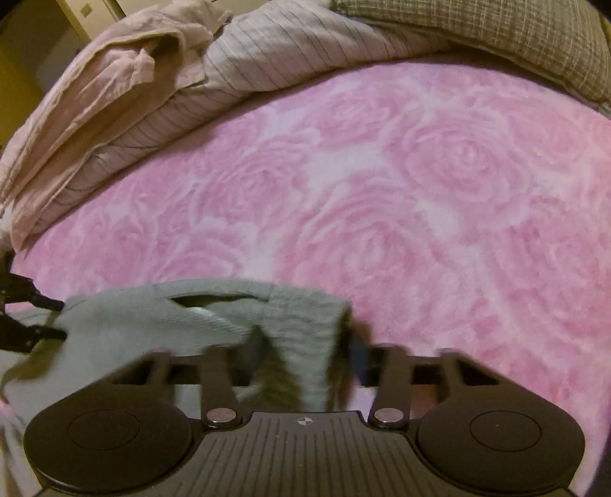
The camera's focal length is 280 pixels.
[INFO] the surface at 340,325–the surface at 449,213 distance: 10 centimeters.
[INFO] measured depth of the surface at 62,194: 41 centimeters.
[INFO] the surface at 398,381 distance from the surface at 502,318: 9 centimeters.
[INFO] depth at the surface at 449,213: 16 centimeters.
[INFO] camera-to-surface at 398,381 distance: 7 centimeters.
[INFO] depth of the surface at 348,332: 13 centimeters.
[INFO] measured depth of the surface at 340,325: 12 centimeters.
